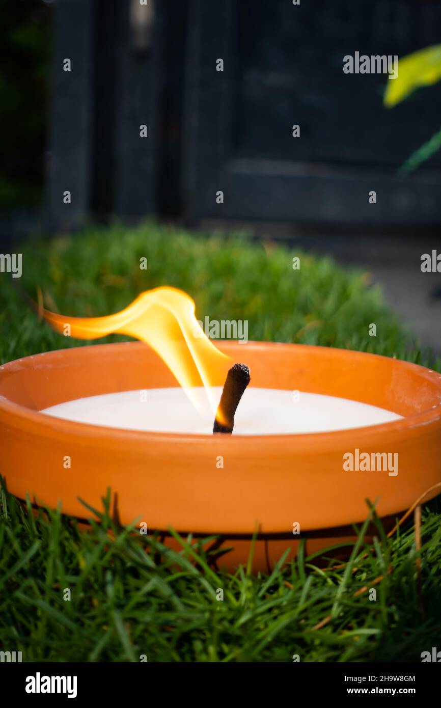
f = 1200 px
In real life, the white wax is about 5.4 in long.
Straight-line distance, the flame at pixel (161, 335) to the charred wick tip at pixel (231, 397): 2.7 in.
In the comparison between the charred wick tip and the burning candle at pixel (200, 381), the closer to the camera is the charred wick tip.
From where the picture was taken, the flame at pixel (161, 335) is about 18.6 in away.
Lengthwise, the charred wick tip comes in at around 1.0 in.
